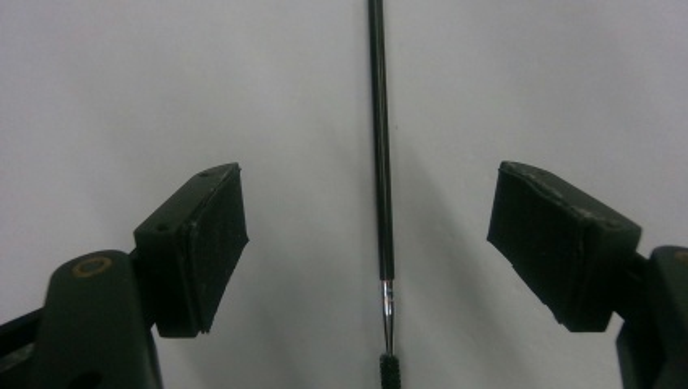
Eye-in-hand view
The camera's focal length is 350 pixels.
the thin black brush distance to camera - 138 mm
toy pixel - not in this picture
